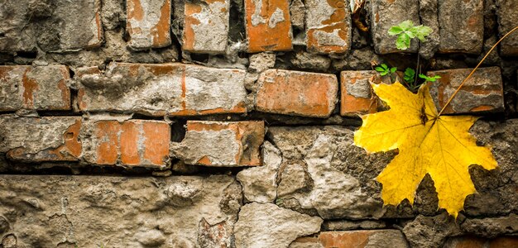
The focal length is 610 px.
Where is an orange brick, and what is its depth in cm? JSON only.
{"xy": [221, 143], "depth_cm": 89.3}
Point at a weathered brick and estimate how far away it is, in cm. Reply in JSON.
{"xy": [161, 89], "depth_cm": 89.6}
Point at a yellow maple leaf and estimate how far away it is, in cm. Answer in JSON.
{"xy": [422, 147], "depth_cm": 85.4}
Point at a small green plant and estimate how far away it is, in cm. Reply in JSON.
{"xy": [409, 33], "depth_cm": 84.1}
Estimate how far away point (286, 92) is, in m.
0.90
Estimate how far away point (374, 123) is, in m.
0.84
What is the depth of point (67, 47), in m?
0.90
